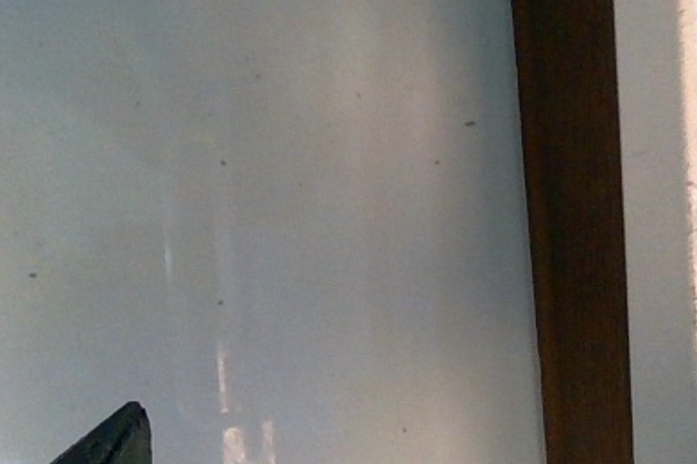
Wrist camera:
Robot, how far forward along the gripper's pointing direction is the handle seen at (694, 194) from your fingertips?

0.9 inches

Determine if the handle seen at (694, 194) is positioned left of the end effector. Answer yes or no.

no

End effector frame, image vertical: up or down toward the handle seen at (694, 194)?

up

